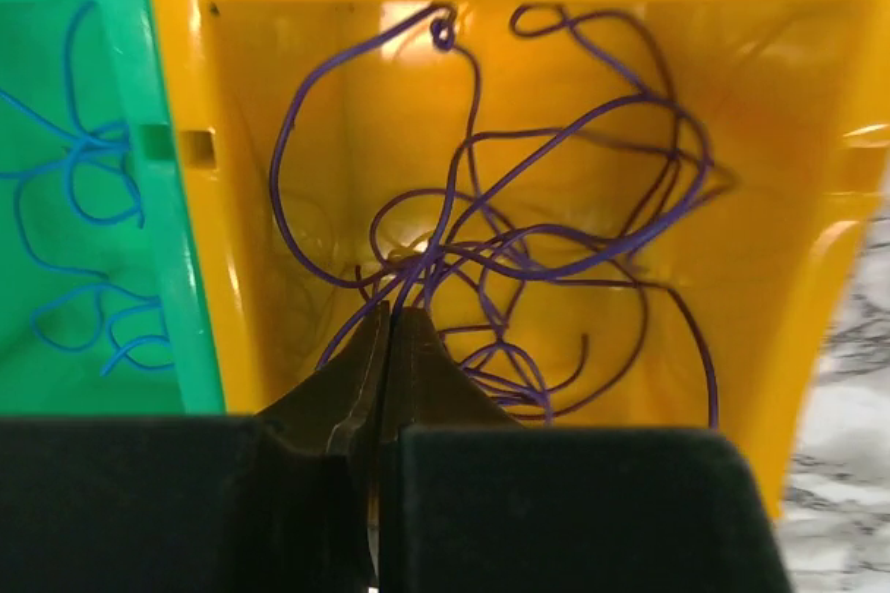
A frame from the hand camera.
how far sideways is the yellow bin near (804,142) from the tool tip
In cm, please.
7.0 centimeters to the right
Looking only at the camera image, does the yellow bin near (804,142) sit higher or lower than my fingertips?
higher
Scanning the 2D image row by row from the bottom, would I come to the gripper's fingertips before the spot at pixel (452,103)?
yes
